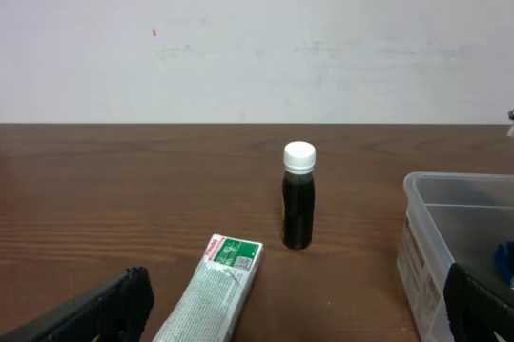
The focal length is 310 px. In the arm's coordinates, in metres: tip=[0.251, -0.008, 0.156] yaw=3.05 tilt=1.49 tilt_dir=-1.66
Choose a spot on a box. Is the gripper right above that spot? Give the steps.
Box: pixel (203, 318)
Where the gripper would land: below the picture
Gap right in the picture: about -0.060 m
Gap up in the picture: about 0.078 m
Picture right, in the arm's axes = (cos(yaw), sin(yaw)) = (cos(3.05), sin(3.05)) = (-0.996, 0.091)
Picture up, in the arm's axes = (-sin(yaw), cos(yaw)) = (-0.091, -0.996)
Move = gap right * picture right + gap up * picture up = -0.060 * (-0.996, 0.091) + 0.078 * (-0.091, -0.996) = (0.053, -0.083) m
Target = tip + move = (0.251, -0.008) + (0.053, -0.083) = (0.304, -0.091) m
Distance to move = sqrt(0.053^2 + (-0.083)^2) = 0.098 m
Lined up (within 0.02 m)? 0.098 >= 0.02, so no
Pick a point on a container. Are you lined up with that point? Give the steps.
Container: pixel (467, 208)
Where the gripper would land: below the picture
Gap right in the picture: about 0.172 m
Gap up in the picture: about 0.169 m
Picture right, in the arm's axes = (cos(yaw), sin(yaw)) = (cos(3.05), sin(3.05)) = (-0.996, 0.091)
Picture up, in the arm's axes = (-sin(yaw), cos(yaw)) = (-0.091, -0.996)
Move = gap right * picture right + gap up * picture up = 0.172 * (-0.996, 0.091) + 0.169 * (-0.091, -0.996) = (-0.187, -0.153) m
Target = tip + move = (0.251, -0.008) + (-0.187, -0.153) = (0.064, -0.161) m
Distance to move = sqrt((-0.187)^2 + (-0.153)^2) = 0.242 m
Lined up (within 0.02 m)? 0.242 >= 0.02, so no
